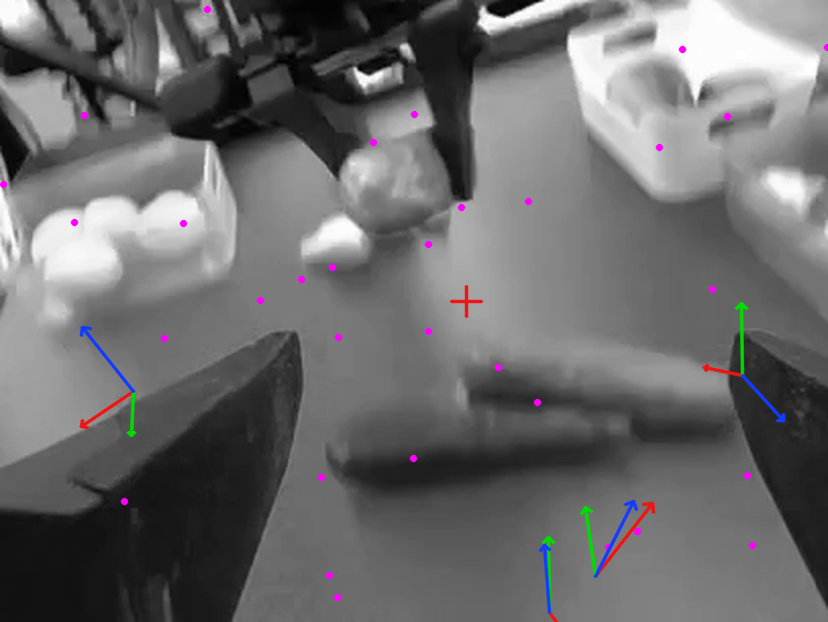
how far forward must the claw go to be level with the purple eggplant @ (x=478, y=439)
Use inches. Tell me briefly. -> Roughly 8.4 inches.
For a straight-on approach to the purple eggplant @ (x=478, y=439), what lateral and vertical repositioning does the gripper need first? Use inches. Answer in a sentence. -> Translate 0.1 inches to the left and 6.7 inches down.
